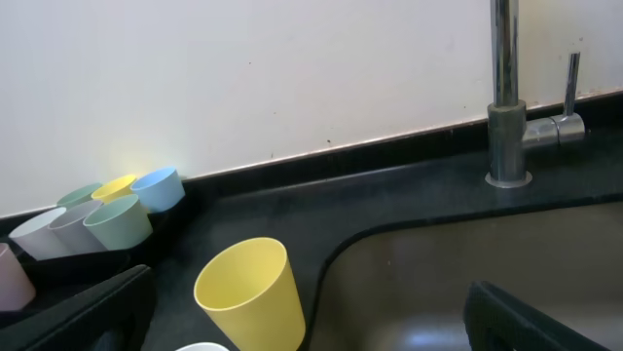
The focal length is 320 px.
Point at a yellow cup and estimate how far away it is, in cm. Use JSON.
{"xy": [247, 287], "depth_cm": 28.4}
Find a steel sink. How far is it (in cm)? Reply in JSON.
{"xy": [439, 263], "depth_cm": 34.9}
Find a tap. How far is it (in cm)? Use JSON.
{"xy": [506, 107], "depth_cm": 34.9}
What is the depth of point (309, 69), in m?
0.462
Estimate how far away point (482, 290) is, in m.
0.091
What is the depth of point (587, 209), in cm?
32.3
